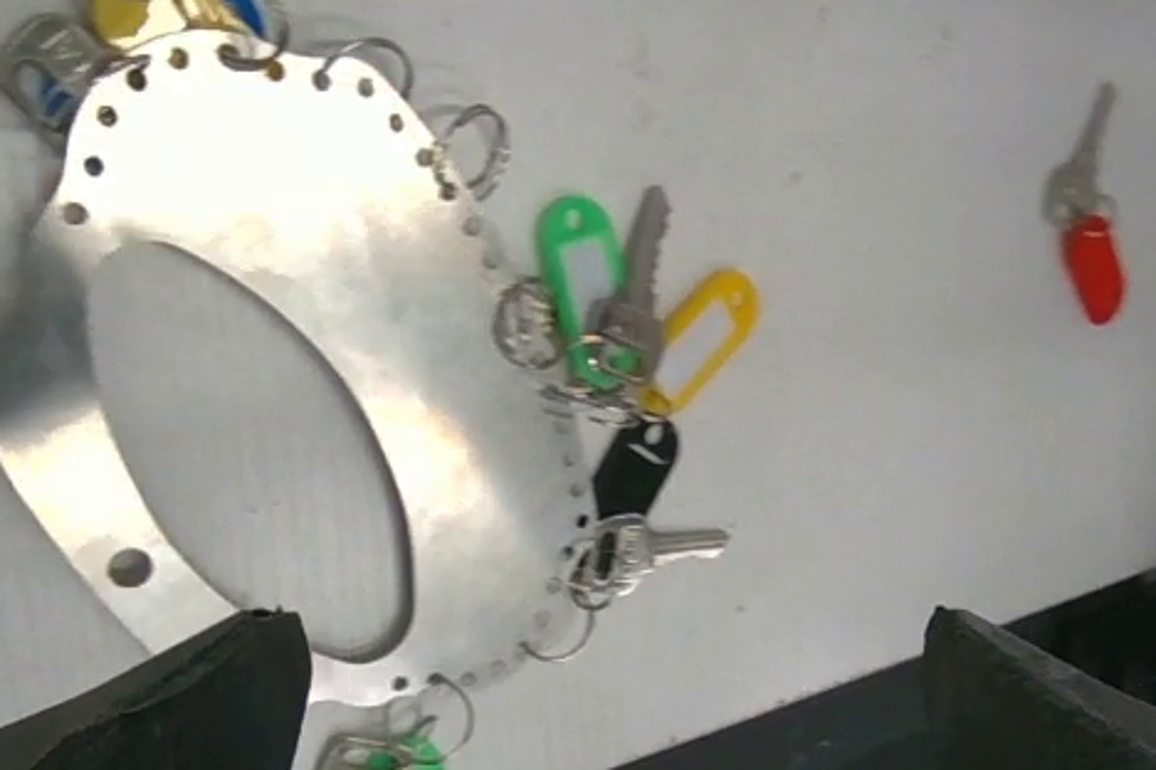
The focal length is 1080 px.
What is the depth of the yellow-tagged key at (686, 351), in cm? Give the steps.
Actual size ~ 4.8 cm
Edges: (642, 402), (750, 280)
Apparent size = sqrt((750 - 642)**2 + (402 - 280)**2) = 163 px
Distance from the camera = focal length * actual size / apparent size = 1080 * 4.8 / 163 = 31.8 cm
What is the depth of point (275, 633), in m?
0.141
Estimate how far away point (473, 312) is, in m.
0.262
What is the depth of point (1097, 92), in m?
0.374
